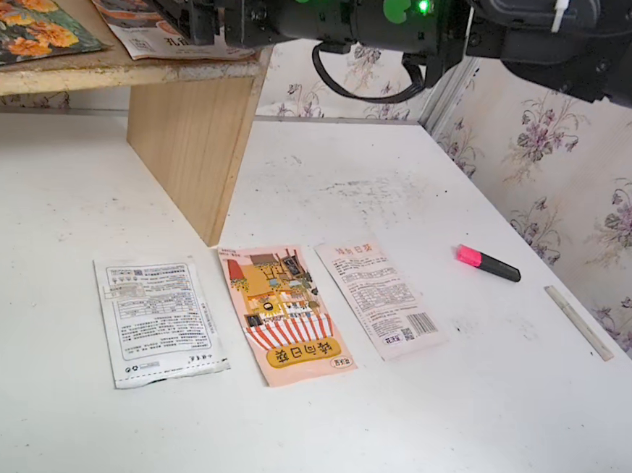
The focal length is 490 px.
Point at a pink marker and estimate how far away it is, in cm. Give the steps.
Pixel: (468, 255)
Edges: (457, 251), (521, 278)
Size in pixels = √((521 − 457)² + (278 − 251)²) = 69 px
Physical size ≈ 10.8 cm
Depth = focal length × physical size ÷ size in pixels = 490 × 10.8 ÷ 69 = 76.7 cm
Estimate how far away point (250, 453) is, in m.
0.432
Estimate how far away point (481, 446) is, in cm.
52.5
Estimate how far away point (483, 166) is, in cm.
97.6
